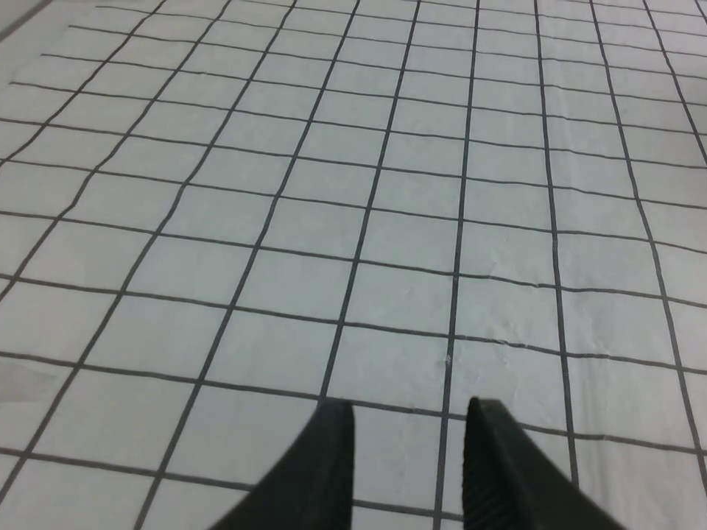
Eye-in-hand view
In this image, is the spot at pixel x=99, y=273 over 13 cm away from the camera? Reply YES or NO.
YES

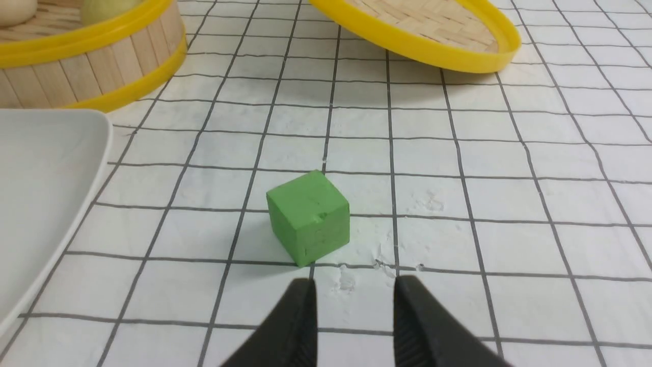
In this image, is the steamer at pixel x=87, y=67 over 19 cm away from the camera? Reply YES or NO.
YES

